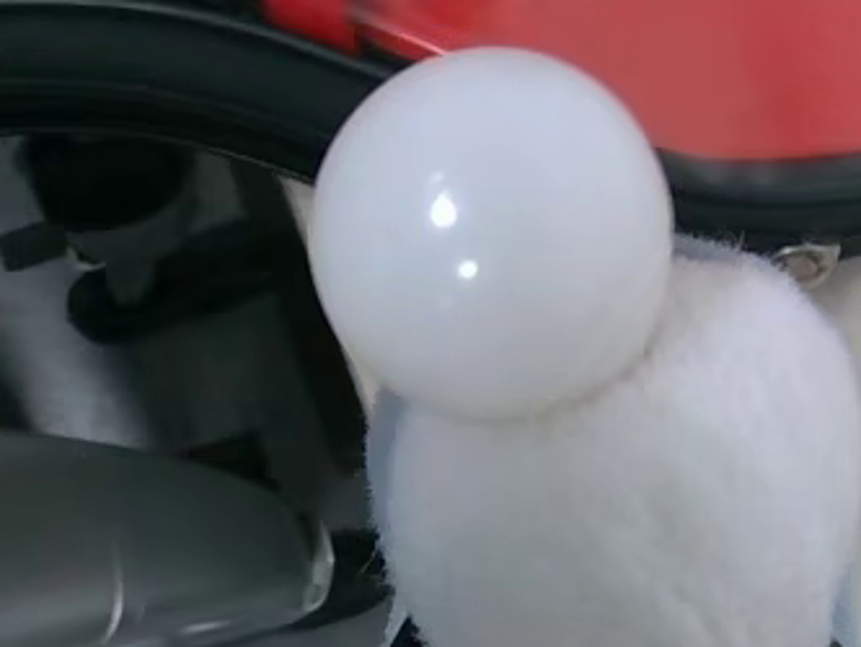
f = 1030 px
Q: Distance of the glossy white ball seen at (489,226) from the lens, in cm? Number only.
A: 5.8
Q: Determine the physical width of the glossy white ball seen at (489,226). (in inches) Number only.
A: 0.9
